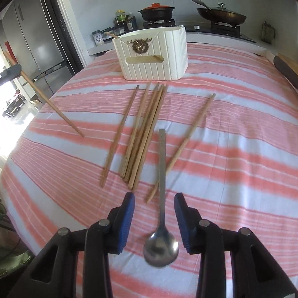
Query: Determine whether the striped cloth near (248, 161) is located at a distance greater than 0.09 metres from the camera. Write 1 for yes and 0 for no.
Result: 1
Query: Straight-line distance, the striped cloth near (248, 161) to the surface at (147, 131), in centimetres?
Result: 15.4 centimetres or so.
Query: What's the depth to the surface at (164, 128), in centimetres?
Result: The camera is 21.8 centimetres from the surface at (164, 128).
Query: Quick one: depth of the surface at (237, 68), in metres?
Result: The depth is 0.308 metres.
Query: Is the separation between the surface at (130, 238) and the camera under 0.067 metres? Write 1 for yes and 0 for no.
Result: 0
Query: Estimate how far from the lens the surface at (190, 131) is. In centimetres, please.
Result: 20.5 centimetres, roughly.
